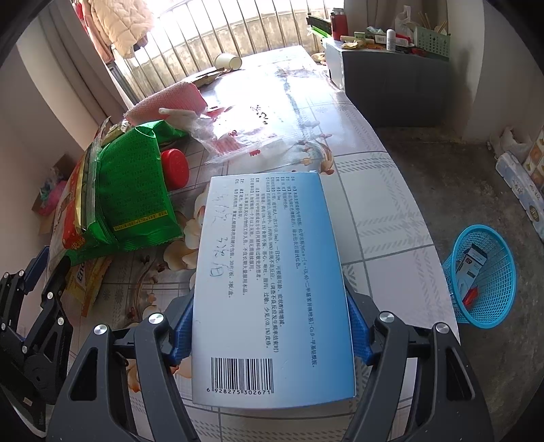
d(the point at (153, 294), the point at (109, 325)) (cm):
6.9
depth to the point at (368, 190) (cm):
14.6
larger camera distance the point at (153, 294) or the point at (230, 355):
point at (153, 294)
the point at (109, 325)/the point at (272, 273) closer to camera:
point at (272, 273)
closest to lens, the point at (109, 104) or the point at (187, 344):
point at (187, 344)
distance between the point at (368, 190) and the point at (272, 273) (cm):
10.3
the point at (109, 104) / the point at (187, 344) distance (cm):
139.5
